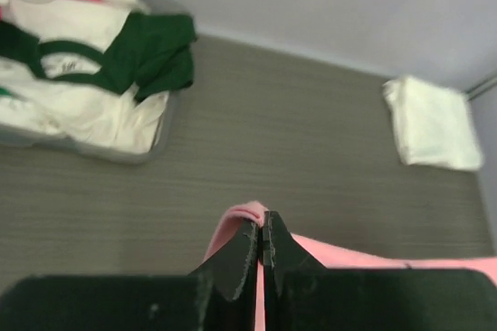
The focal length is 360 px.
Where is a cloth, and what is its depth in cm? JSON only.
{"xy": [434, 132], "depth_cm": 83.8}
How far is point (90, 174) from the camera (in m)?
0.55
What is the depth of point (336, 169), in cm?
72.8
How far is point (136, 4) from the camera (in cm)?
58.8
